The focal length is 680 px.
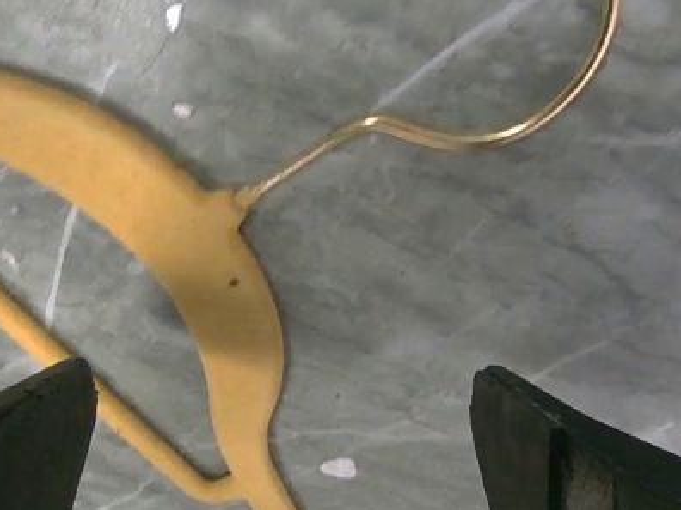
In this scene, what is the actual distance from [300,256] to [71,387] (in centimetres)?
5.5

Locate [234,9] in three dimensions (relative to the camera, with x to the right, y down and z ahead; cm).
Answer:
(-1.9, -4.4, 12.3)

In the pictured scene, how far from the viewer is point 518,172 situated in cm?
13.5

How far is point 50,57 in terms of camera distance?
130 millimetres

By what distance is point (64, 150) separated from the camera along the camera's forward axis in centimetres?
13.8

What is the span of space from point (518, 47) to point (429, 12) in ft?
0.055

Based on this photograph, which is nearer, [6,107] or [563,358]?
[6,107]

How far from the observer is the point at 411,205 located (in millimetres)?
141

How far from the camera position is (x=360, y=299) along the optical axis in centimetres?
15.5

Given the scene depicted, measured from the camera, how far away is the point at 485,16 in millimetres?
120

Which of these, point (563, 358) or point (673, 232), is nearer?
point (673, 232)

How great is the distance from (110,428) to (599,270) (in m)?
0.136

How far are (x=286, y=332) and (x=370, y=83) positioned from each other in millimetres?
64

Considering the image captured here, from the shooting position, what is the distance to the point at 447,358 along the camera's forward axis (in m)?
0.162

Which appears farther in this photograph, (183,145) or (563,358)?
(563,358)

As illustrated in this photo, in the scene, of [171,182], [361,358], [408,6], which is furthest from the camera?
[361,358]

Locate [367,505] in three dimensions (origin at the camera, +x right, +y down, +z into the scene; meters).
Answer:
(0.008, 0.074, 0.197)

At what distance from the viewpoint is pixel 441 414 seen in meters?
0.173

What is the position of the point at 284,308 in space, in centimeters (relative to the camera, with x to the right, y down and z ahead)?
(-1.3, 1.3, 15.9)

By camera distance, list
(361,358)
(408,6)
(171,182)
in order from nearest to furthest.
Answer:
(408,6)
(171,182)
(361,358)

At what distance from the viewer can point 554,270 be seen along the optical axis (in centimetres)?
14.6

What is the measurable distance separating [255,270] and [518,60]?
69 mm

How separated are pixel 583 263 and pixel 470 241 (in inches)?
0.96
